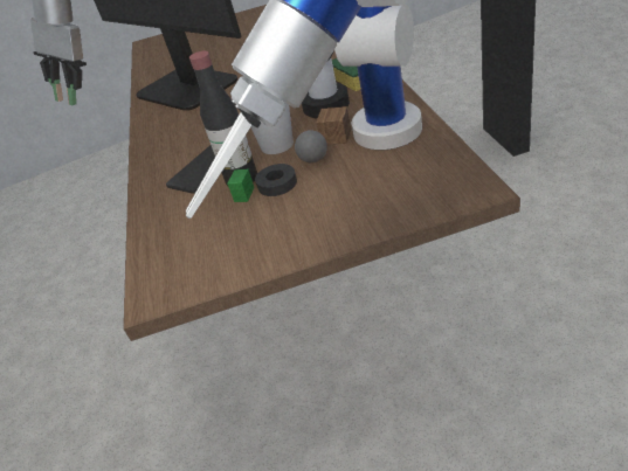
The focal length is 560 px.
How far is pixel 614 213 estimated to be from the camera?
2021mm

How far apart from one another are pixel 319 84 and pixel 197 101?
0.335 m

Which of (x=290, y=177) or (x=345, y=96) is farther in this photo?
(x=345, y=96)

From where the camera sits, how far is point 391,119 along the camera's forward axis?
3.182ft

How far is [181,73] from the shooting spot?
1354 millimetres

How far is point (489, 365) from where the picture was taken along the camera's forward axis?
5.424ft

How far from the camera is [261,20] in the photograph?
497mm

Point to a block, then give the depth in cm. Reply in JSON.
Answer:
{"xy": [241, 185], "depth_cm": 92.6}

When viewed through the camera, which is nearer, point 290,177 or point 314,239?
point 314,239

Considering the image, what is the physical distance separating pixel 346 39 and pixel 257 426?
118.5 cm

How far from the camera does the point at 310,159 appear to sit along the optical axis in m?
0.973

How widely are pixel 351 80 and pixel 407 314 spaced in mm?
939

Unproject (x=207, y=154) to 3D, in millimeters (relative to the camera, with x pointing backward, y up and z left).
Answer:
(-1082, 154, 203)

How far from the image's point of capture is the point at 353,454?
5.035 ft

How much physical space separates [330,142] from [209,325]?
116.9 cm

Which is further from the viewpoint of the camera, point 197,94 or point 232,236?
point 197,94

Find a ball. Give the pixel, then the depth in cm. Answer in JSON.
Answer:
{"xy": [310, 146], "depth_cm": 95.9}

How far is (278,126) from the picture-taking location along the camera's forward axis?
3.314ft

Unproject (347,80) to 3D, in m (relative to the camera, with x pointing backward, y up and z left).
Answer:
(-1.182, 0.328, -0.071)
